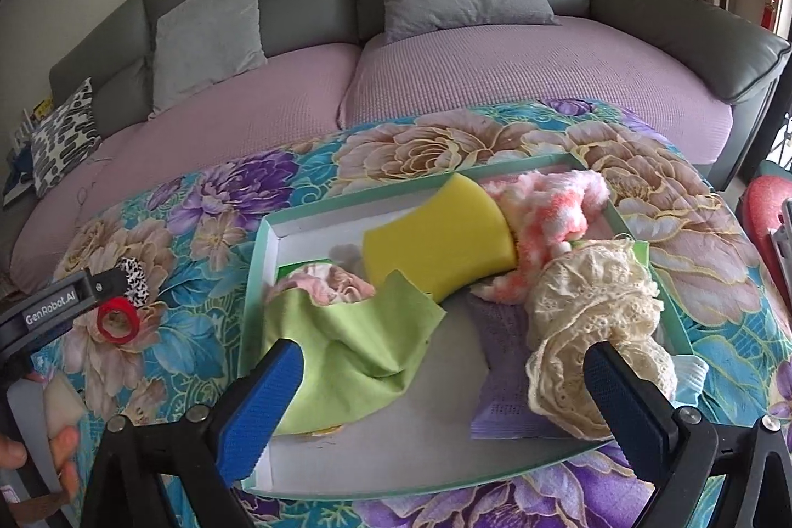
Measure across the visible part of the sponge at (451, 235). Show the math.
Physical span ~ 9.6 cm
Edge pixels: (367, 274), (501, 213)
Span in pixels = sqrt((501 - 367)**2 + (274 - 213)**2) = 147 px
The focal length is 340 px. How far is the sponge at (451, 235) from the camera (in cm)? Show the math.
Depth = focal length * physical span / span in pixels = 340 * 9.6 / 147 = 22.2 cm
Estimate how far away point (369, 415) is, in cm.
19.0
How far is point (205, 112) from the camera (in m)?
0.535
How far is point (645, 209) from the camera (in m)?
0.257
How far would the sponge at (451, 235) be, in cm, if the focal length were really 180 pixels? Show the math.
Depth = focal length * physical span / span in pixels = 180 * 9.6 / 147 = 11.8 cm
